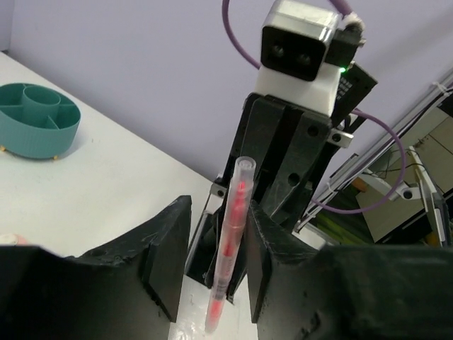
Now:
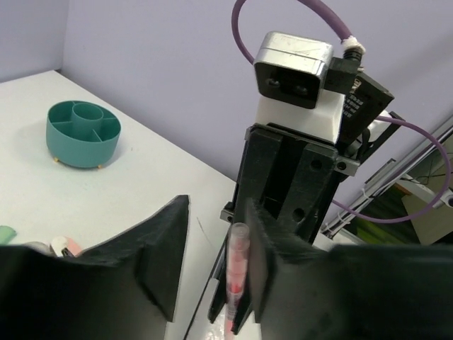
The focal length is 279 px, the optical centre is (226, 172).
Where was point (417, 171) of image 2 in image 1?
[376, 166]
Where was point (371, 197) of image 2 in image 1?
[335, 190]
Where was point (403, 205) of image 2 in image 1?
[356, 202]
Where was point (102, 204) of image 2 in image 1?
[59, 198]
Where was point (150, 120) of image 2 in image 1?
[112, 110]
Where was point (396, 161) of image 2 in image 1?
[359, 155]
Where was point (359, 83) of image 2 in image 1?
moved
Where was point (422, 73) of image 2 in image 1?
[384, 71]
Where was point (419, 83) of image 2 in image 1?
[380, 81]
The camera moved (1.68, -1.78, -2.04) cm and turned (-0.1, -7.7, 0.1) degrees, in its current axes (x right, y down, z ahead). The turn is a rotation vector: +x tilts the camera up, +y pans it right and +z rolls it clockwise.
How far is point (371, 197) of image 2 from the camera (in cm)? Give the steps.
Same point in image 1: (335, 190)
Lens distortion: small
With the camera's turn undone = (335, 190) rotated by (0.1, 7.7, -0.1) degrees = (381, 190)
Disparity in x = 381 − 371 = 10 px
Pixels from centre = 381 − 226 = 155 px
Depth = (focal length × move right − pixels from centre × move ahead) ÷ disparity = (279 × 1.68 − 155 × (-2.04)) ÷ 10 = (468.72 − (-316.2)) ÷ 10 = 784.92 ÷ 10 = 78.5 cm
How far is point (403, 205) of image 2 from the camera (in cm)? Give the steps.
Same point in image 1: (356, 202)
Lens distortion: small
With the camera's turn undone = (356, 202) rotated by (0.1, 7.7, -0.1) degrees = (405, 204)
Disparity in x = 405 − 403 = 2 px, too small to triangulate
Estimated depth ≈ 352.7 cm
